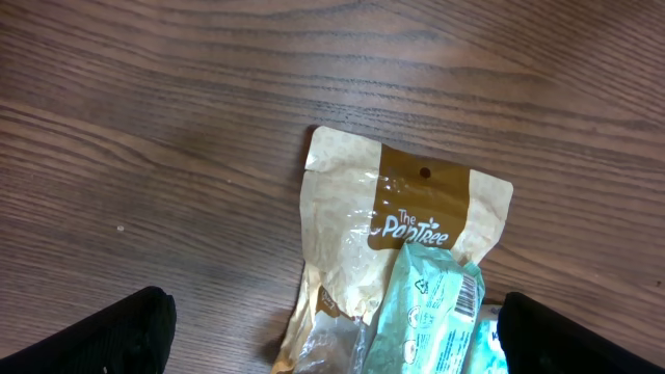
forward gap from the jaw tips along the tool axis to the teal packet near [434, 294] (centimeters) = 8.2
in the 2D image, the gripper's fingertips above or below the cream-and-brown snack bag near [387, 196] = below
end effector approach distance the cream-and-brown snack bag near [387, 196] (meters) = 0.107
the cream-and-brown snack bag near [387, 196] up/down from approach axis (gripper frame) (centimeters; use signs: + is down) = 2.1
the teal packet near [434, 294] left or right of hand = right
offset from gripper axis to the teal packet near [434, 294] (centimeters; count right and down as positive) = (6.1, 7.3)
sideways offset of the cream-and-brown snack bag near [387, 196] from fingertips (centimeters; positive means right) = 3.2
